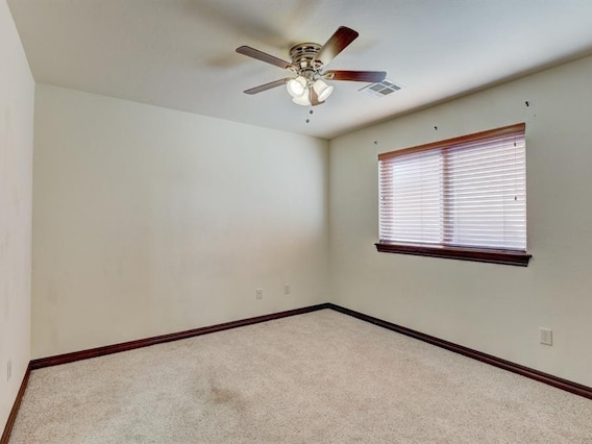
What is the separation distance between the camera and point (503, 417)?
2046 mm

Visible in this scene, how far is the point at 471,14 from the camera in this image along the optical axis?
73.0 inches

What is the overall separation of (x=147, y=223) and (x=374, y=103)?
8.30ft

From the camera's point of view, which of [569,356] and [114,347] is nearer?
[569,356]

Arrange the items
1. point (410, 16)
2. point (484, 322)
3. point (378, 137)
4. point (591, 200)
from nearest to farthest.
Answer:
point (410, 16) → point (591, 200) → point (484, 322) → point (378, 137)

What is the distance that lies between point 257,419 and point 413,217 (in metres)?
2.53

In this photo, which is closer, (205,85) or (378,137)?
(205,85)

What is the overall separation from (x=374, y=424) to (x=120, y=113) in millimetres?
3254

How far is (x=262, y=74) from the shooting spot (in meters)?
2.51

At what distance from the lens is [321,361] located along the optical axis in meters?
2.83

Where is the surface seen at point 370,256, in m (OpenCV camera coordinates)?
(0.91, 0.43, 4.00)

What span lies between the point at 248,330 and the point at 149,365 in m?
1.13

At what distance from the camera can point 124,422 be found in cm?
195

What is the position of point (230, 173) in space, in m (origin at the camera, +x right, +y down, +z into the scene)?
(-0.75, -0.56, 3.72)

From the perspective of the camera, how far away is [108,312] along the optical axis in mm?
2951

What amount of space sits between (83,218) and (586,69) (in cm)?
411

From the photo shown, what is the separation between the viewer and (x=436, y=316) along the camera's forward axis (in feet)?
10.8

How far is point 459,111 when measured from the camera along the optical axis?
10.2 ft

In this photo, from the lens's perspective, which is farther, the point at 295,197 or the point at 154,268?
the point at 295,197

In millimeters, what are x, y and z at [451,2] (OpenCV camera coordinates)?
(831, -1172, 1757)

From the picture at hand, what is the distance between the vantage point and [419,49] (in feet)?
7.28

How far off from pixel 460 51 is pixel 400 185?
163 centimetres

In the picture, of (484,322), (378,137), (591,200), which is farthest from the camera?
(378,137)
